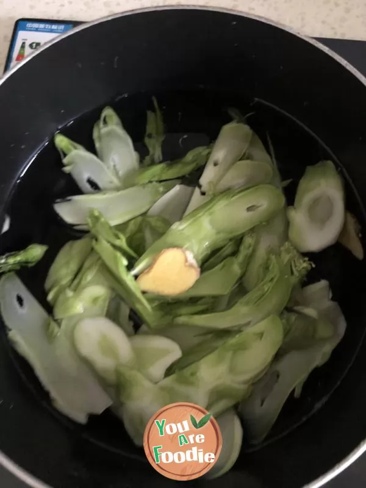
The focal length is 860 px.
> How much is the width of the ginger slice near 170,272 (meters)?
0.022 metres
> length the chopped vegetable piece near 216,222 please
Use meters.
0.084 metres
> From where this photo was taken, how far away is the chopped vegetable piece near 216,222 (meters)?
0.437 metres
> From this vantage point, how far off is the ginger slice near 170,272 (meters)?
0.424 metres
